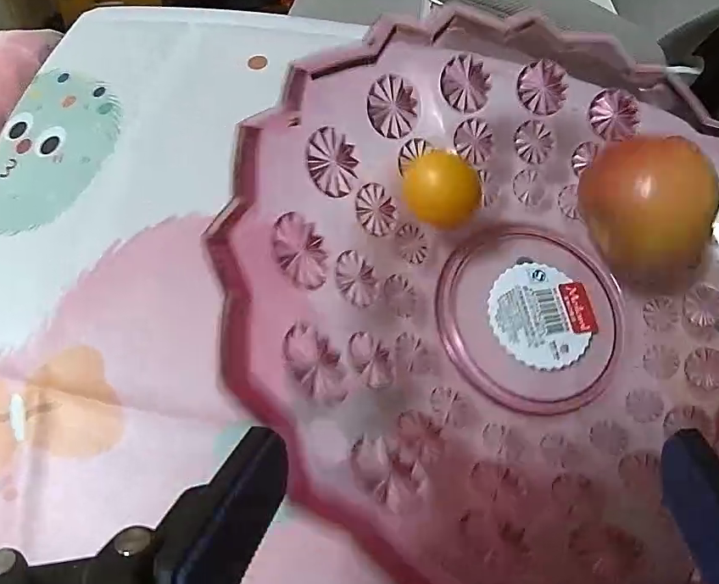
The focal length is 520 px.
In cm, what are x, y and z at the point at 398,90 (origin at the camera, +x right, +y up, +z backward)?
(1.5, 9.3, -22.9)

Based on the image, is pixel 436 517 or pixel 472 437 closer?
pixel 436 517

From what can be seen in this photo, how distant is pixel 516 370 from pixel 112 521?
0.626 ft

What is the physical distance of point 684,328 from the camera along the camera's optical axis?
226mm

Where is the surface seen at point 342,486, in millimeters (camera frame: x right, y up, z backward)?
(-7, -56, -144)

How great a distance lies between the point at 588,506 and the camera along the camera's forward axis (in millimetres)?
176

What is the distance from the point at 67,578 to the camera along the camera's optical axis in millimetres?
69

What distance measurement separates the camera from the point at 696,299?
22.8cm

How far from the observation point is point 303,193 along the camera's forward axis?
0.20 meters

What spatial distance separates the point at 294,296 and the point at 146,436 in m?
0.09

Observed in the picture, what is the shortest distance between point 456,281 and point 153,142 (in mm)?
180

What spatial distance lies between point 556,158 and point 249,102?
6.88 inches

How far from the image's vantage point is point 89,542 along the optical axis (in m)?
0.18

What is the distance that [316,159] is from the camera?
0.21 m

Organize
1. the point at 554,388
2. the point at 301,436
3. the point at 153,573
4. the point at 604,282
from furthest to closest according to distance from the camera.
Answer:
the point at 604,282, the point at 554,388, the point at 301,436, the point at 153,573

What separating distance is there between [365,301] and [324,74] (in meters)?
0.10

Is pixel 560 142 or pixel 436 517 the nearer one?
pixel 436 517

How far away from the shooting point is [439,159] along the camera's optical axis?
8.37 inches

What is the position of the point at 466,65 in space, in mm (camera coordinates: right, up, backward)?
(49, 112, -237)

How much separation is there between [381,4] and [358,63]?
20.86 inches

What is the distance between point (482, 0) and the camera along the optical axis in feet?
1.05

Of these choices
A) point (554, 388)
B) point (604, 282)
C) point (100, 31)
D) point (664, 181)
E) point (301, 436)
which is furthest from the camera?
point (100, 31)

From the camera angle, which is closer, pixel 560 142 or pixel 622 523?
pixel 622 523
